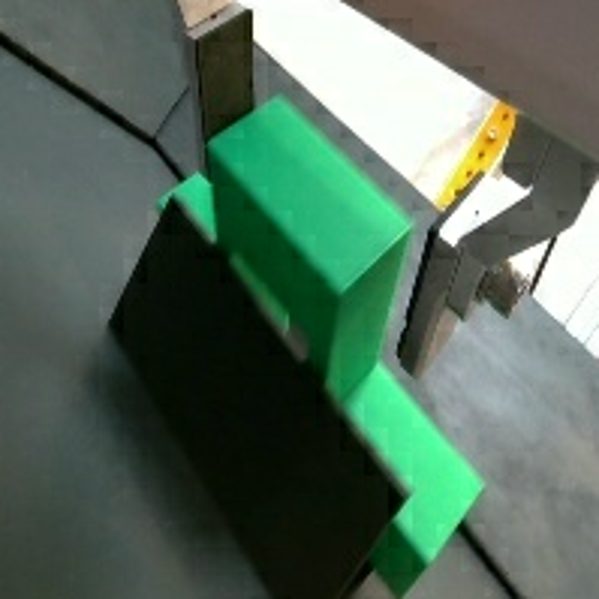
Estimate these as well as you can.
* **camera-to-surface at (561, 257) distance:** 52.3 cm
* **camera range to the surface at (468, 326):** 42.9 cm
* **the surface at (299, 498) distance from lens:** 14.5 cm
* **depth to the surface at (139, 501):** 13.4 cm
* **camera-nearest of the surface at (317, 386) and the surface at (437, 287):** the surface at (437, 287)
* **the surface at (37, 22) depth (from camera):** 38.9 cm
